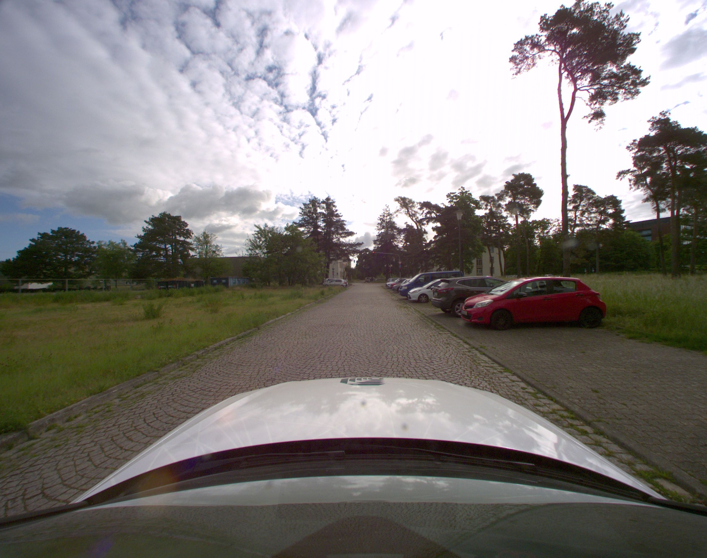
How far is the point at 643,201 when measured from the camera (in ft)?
126

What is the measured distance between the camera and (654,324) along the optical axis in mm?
6538

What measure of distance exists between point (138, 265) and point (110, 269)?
11241 mm

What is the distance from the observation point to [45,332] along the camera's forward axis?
852 cm

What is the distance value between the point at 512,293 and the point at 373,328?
13.8 ft

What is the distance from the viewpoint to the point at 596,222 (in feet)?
198

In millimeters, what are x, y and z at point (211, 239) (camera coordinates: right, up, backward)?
(-37921, 9585, -68110)

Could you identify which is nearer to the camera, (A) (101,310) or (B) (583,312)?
(B) (583,312)

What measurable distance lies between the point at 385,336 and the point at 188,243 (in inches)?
2864

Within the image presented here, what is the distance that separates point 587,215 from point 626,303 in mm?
68614

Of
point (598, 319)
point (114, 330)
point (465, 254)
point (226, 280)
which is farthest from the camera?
point (465, 254)

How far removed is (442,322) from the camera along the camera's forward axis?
9074 mm

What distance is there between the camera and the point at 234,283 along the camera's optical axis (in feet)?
120

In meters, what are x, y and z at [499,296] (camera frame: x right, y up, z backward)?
(4.17, -0.54, -7.79)

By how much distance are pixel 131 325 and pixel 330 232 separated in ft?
163

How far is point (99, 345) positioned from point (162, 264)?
215 feet

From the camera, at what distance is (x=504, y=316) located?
785 centimetres

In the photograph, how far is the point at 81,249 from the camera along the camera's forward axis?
68815 millimetres

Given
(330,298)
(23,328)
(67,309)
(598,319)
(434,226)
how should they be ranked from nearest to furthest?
(598,319) < (23,328) < (67,309) < (330,298) < (434,226)

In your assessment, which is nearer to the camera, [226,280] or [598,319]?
[598,319]

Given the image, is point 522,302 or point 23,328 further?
point 23,328

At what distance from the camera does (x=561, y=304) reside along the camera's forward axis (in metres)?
7.59

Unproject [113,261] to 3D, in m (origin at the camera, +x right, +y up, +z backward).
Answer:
(-61.63, 3.94, -66.45)
